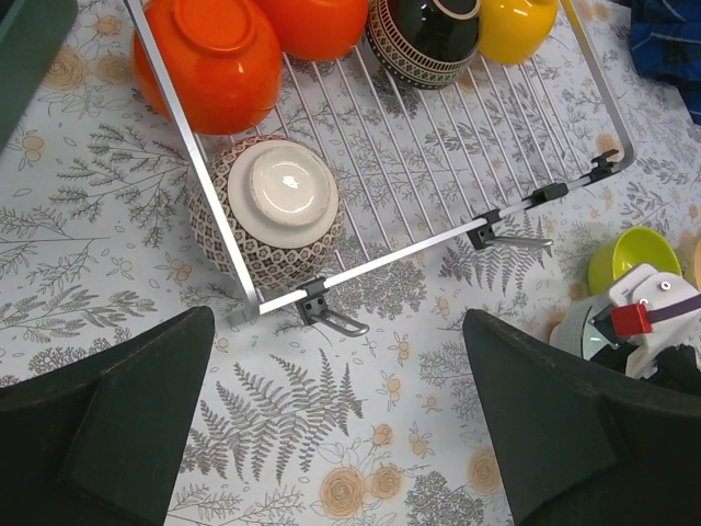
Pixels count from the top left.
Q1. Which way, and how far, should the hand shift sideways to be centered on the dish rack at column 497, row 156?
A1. 175 millimetres right

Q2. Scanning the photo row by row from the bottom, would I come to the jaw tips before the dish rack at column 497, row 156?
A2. Yes

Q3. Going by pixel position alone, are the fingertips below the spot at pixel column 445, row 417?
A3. No

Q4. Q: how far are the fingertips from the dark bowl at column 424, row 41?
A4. Roughly 305 millimetres

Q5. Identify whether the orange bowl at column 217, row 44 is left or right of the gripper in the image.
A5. Left

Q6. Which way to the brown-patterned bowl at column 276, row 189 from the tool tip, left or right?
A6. Left

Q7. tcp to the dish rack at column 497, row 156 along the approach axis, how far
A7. Roughly 323 millimetres

